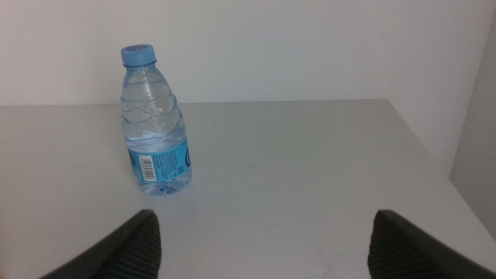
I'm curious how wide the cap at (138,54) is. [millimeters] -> 31 millimeters
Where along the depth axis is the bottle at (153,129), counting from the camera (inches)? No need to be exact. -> 14 inches
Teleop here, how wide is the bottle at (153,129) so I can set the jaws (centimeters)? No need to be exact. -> 6 centimeters
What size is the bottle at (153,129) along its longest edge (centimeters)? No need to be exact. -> 17 centimeters
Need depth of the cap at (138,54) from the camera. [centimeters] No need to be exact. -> 33 centimeters
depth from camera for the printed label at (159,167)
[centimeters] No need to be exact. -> 39 centimeters
